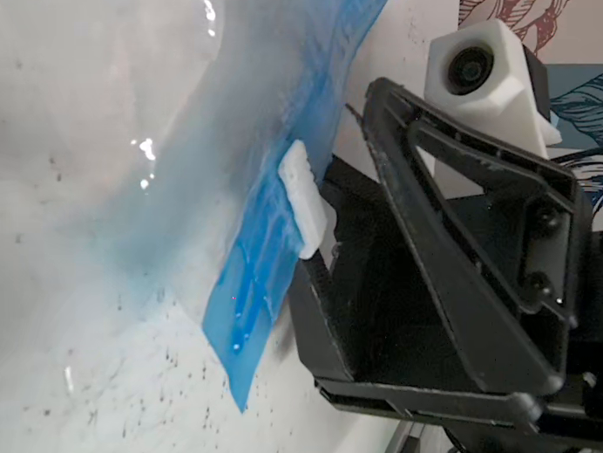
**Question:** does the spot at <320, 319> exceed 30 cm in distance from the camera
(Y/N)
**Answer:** N

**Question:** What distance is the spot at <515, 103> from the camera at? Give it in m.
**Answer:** about 0.227 m

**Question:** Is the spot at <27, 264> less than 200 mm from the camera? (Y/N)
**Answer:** Y

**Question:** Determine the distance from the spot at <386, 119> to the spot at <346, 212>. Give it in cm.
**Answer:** about 6.6 cm

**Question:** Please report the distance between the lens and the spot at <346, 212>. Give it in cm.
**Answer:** about 20.7 cm

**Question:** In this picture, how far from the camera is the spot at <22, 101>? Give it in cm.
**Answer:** about 9.4 cm

